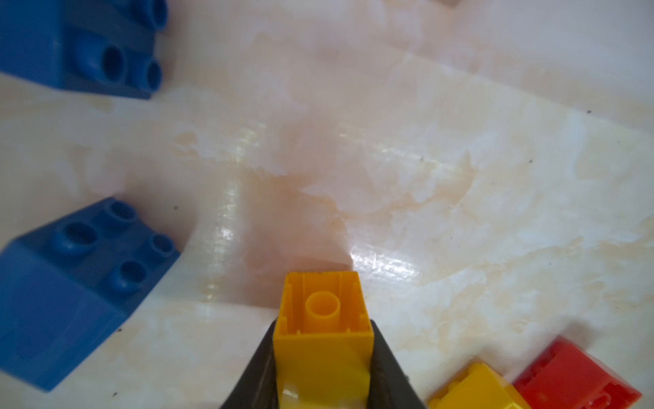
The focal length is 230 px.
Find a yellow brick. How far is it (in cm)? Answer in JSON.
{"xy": [323, 338], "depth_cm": 7.3}
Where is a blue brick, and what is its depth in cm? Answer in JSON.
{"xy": [80, 270], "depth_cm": 6.1}
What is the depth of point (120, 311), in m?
0.06
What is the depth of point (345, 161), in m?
0.09
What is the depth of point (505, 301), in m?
0.12
